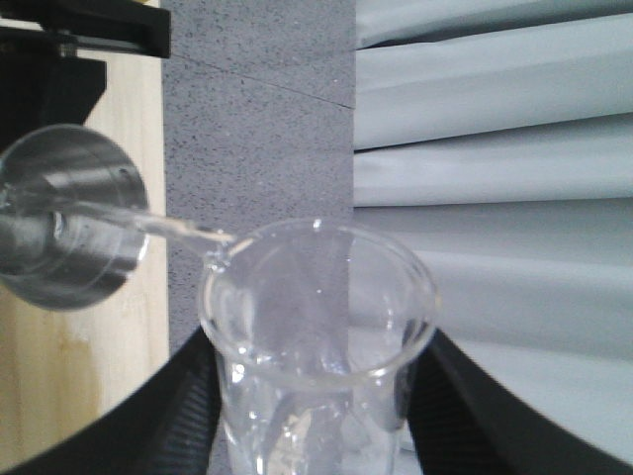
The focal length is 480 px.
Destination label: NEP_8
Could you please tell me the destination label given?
NEP_8
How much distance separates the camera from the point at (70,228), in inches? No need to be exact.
Approx. 5 inches
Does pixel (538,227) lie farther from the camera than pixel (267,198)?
Yes
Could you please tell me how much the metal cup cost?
I can't tell from the photo.
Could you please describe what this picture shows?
A gripper holds a clear container in the foreground, with a shiny metal cup held by another dark gripper beside it, above a speckled grey surface, light wood and pale grey folded material.
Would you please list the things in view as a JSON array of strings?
["clear container", "shiny metal cup", "black gripper fingers", "speckled grey surface", "light wooden surface", "pale grey folded material"]
